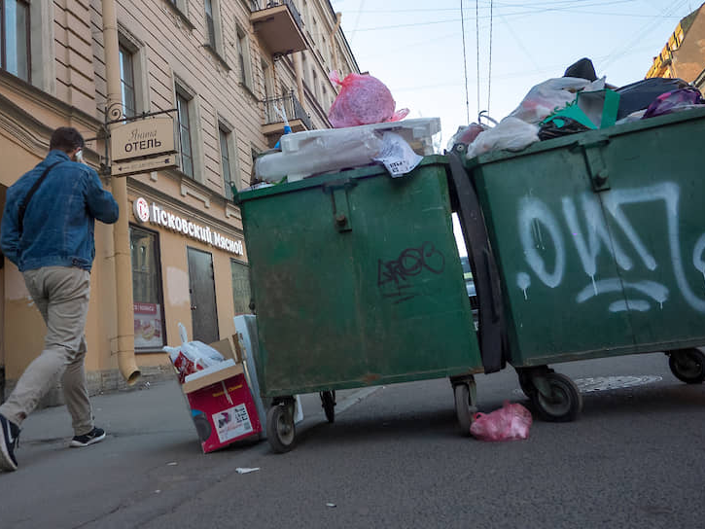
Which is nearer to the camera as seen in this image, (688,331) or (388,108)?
(688,331)

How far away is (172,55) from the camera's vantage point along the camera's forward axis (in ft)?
36.1

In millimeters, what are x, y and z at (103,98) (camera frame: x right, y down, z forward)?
(-3770, -2511, 8521)

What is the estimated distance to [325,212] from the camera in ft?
10.8

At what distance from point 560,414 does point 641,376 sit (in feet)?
6.64

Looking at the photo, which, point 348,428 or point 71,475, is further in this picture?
point 348,428

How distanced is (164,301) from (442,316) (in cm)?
741

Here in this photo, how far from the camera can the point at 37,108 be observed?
705 centimetres

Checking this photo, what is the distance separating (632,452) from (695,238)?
54.4 inches

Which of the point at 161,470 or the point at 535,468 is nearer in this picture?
the point at 535,468

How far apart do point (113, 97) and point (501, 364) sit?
7318 millimetres

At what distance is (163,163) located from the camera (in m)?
7.68

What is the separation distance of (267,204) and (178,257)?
732 centimetres

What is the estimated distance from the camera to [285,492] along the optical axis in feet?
7.45

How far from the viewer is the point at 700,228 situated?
310 centimetres

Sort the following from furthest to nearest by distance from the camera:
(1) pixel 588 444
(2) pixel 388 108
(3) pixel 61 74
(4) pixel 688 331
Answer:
1. (3) pixel 61 74
2. (2) pixel 388 108
3. (4) pixel 688 331
4. (1) pixel 588 444

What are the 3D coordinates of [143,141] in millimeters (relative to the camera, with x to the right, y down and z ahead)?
(-2909, -1712, 7831)

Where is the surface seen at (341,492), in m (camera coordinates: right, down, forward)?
(-0.04, 0.89, 2.20)

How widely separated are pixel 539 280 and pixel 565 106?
114cm

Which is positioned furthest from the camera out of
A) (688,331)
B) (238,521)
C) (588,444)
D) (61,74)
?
(61,74)

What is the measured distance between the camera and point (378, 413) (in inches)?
167

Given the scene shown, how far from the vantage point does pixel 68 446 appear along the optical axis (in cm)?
377

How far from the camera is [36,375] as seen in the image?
123 inches
